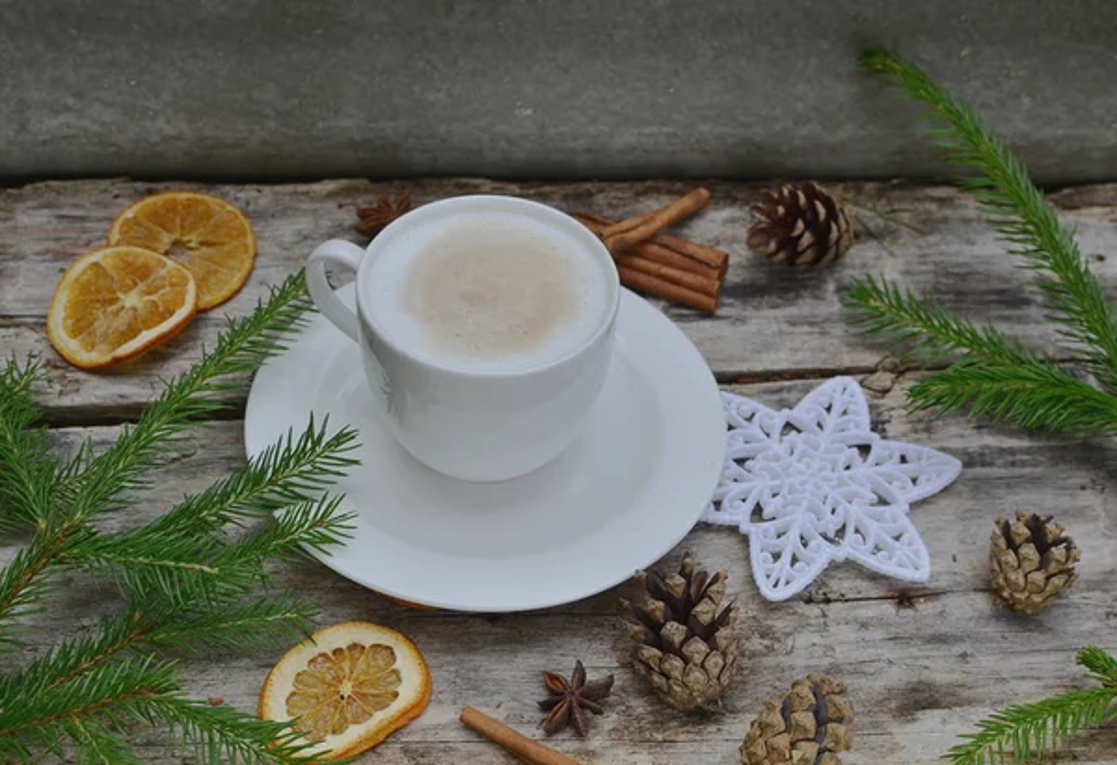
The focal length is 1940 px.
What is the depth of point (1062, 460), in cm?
67.4
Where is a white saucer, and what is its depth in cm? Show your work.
Pixel: (527, 512)
Edge pixels: (248, 453), (717, 475)
Size in pixels = √((717 − 248)² + (475 − 453)²) = 470 px
Physical size ≈ 15.0 cm
Distance = focal length × physical size / size in pixels = 1940 × 15.0 / 470 = 61.9 cm
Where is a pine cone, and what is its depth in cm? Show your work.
Pixel: (684, 635)
Edge pixels: (684, 553), (693, 708)
Size in pixels = √((693 − 684)² + (708 − 553)²) = 155 px
Physical size ≈ 4.7 cm
Distance = focal length × physical size / size in pixels = 1940 × 4.7 / 155 = 58.8 cm
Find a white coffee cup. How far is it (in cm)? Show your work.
Pixel: (460, 393)
Edge pixels: (330, 241), (568, 442)
Size in pixels = √((568 − 330)² + (442 − 241)²) = 312 px
Physical size ≈ 9.6 cm
Distance = focal length × physical size / size in pixels = 1940 × 9.6 / 312 = 59.7 cm
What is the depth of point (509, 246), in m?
0.624
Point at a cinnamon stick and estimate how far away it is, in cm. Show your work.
Pixel: (665, 242)
Edge pixels: (574, 216), (728, 265)
Size in pixels = √((728 − 574)² + (265 − 216)²) = 162 px
Physical size ≈ 6.0 cm
Distance = focal length × physical size / size in pixels = 1940 × 6.0 / 162 = 71.9 cm
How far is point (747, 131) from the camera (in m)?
0.756
